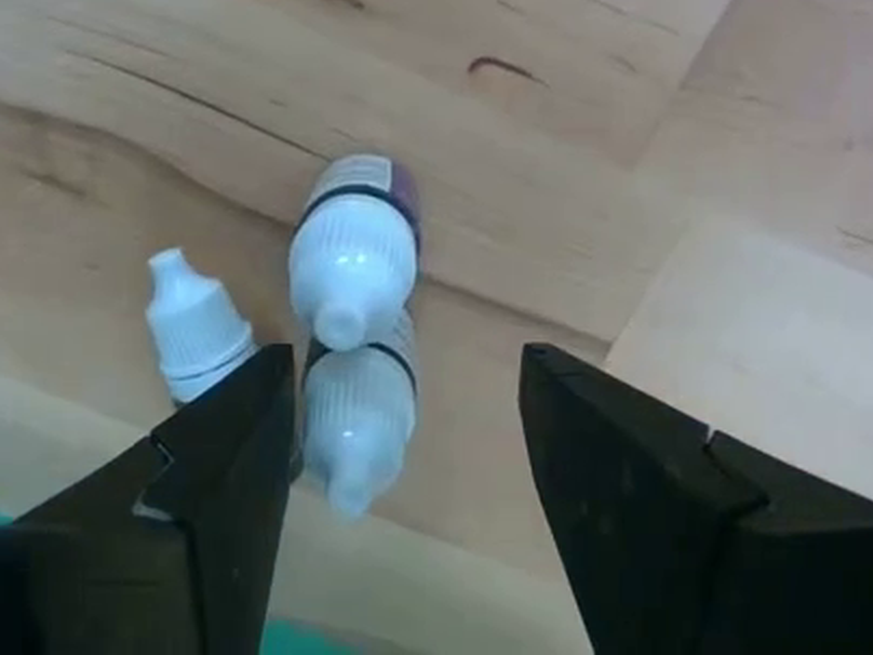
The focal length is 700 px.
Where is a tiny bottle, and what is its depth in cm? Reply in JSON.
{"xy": [202, 333], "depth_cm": 12.1}
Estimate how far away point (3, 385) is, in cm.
14.5
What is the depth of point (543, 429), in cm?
9.7
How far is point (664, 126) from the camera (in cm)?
11.8
